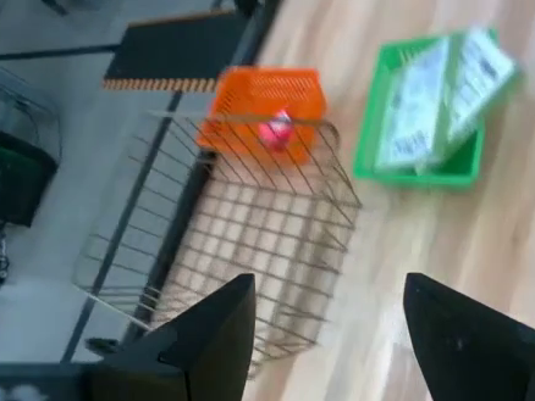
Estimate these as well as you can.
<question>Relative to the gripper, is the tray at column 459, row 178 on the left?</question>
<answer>No.</answer>
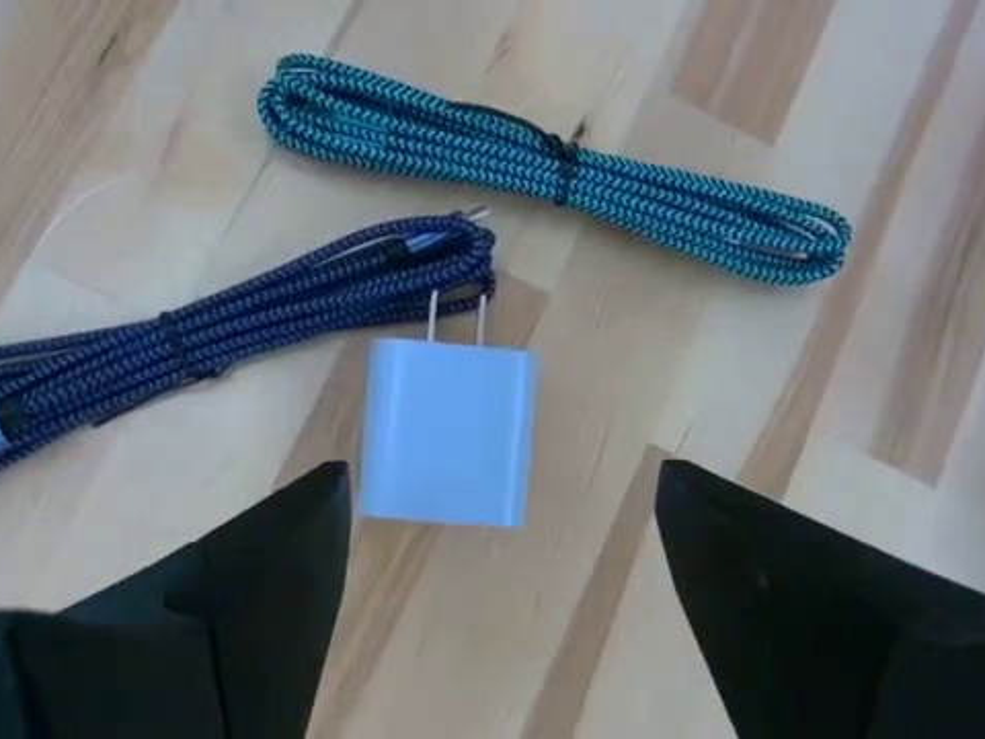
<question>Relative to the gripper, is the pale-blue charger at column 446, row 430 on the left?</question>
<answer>Yes.</answer>
